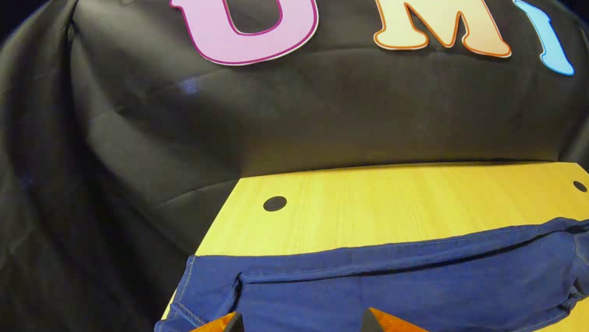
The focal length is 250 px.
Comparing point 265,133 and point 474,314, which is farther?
point 265,133

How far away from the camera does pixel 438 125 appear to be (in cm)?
47.6

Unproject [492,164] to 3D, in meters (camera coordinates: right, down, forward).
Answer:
(0.504, -0.039, 0.493)

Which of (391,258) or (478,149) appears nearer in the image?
(391,258)

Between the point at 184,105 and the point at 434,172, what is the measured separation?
0.62m

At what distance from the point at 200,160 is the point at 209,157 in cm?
3.1

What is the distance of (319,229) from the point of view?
433 mm

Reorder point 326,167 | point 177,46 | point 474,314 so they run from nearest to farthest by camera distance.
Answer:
point 474,314
point 177,46
point 326,167

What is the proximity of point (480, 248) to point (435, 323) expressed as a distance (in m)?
0.15

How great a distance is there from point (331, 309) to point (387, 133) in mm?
421

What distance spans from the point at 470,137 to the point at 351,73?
309mm

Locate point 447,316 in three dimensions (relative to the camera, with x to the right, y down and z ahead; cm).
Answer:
(19.8, 20.2, 21.3)

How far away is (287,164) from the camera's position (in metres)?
0.63

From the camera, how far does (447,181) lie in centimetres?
47.5

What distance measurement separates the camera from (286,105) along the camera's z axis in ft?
1.76

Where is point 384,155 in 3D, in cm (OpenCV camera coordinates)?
(20.9, -3.4, 56.0)

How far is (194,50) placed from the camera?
464mm

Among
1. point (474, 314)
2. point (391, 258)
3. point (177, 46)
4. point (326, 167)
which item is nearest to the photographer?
point (474, 314)

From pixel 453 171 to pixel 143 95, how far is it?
77.4 centimetres

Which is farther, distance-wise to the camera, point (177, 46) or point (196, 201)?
point (196, 201)

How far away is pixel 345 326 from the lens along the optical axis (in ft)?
0.78

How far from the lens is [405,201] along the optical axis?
451 mm

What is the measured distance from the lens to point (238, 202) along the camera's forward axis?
0.59 metres
